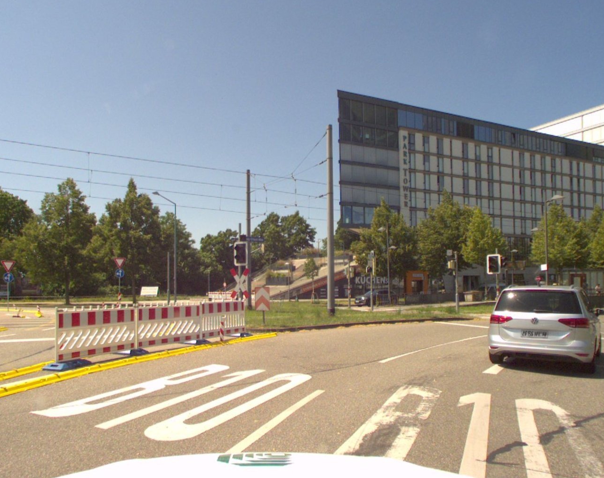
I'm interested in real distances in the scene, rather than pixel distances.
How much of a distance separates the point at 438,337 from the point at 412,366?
18.6 feet

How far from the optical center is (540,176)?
86478 mm

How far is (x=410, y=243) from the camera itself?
5208cm

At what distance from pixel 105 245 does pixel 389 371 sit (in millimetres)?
44343

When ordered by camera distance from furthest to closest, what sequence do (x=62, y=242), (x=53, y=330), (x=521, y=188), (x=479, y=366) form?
(x=521, y=188) > (x=62, y=242) > (x=53, y=330) > (x=479, y=366)

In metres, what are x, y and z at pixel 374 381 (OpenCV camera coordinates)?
(1.13, 2.28, 7.43)

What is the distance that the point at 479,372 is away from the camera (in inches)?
339

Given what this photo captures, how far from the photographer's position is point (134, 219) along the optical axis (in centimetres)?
4263

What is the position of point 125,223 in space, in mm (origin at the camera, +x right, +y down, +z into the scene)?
(-17601, -1517, 43708)

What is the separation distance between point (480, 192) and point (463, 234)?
90.3 ft

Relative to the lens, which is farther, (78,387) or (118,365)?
(118,365)

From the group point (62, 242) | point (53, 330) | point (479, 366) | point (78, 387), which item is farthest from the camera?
point (62, 242)

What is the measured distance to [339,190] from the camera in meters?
21.6

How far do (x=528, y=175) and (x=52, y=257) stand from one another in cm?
7653

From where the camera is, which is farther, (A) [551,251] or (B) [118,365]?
(A) [551,251]

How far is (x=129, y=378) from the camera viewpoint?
270 inches

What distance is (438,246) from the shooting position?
2190 inches

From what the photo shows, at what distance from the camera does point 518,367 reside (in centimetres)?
925

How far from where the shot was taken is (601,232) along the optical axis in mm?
72181

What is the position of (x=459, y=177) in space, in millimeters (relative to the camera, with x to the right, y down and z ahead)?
(24150, -9157, 76408)

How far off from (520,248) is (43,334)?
4038cm

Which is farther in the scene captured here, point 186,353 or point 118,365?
point 186,353

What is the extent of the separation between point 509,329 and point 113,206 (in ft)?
137
